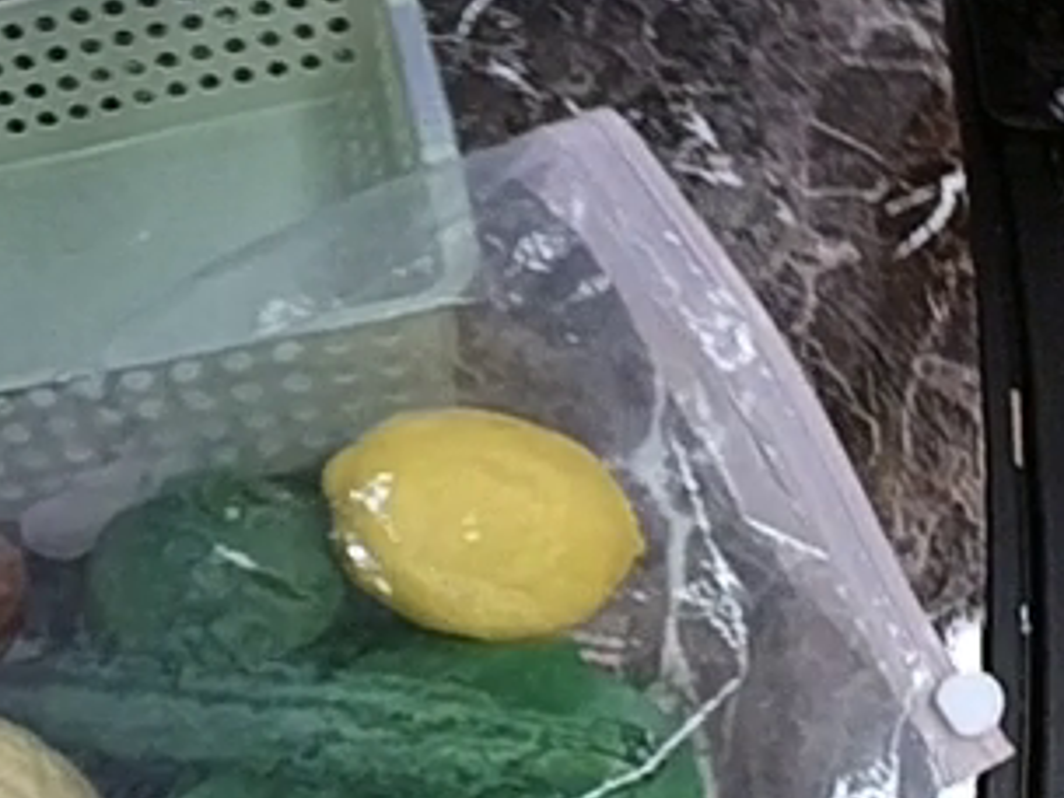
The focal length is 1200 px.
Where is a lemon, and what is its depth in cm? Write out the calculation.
Pixel: (488, 530)
Edge pixels: (337, 525), (638, 525)
Apparent span = 638 - 337 = 301 px
Real span ~ 8.2 cm
Distance from the camera = focal length * real span / apparent span = 1200 * 8.2 / 301 = 32.7 cm
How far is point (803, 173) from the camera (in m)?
0.450
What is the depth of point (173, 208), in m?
0.485
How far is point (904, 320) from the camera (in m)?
0.396
